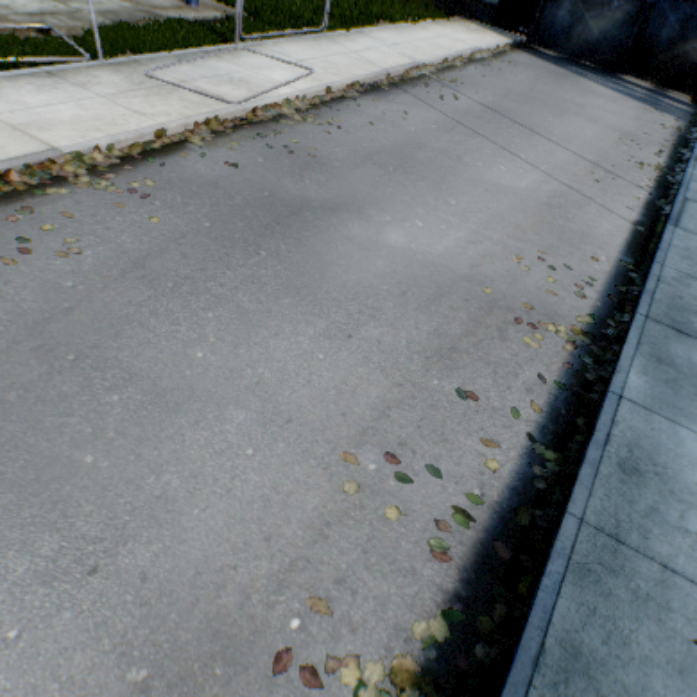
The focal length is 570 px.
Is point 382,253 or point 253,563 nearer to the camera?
point 253,563

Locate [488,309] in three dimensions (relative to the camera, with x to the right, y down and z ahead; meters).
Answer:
(1.78, -0.51, 7.13)

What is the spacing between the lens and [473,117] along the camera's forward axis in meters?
13.4

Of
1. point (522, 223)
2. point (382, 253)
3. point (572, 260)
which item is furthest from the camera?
point (522, 223)

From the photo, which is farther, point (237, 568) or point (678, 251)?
point (678, 251)

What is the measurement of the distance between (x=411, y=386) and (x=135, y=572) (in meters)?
2.97

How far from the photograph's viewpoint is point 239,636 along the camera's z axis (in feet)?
12.3

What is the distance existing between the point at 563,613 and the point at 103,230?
20.7ft

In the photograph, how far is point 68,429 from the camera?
477 centimetres

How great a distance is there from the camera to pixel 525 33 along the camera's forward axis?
2275 centimetres

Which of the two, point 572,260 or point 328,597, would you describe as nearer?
point 328,597

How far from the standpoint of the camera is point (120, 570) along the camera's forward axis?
3.97 metres

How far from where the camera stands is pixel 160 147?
906 centimetres

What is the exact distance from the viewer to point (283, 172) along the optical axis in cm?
915

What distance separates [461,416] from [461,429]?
0.17 meters

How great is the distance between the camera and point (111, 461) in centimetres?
460

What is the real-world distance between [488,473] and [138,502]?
2.88 meters

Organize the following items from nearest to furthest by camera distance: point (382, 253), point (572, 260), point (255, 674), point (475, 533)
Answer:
point (255, 674) → point (475, 533) → point (382, 253) → point (572, 260)

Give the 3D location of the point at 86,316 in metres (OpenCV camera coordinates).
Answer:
(-2.56, -0.33, 5.82)

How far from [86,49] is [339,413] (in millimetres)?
10288

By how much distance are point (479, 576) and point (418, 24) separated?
2108 cm

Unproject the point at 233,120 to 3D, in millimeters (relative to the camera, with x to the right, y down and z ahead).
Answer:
(-2042, -4124, 10387)

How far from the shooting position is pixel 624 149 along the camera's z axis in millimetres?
13653
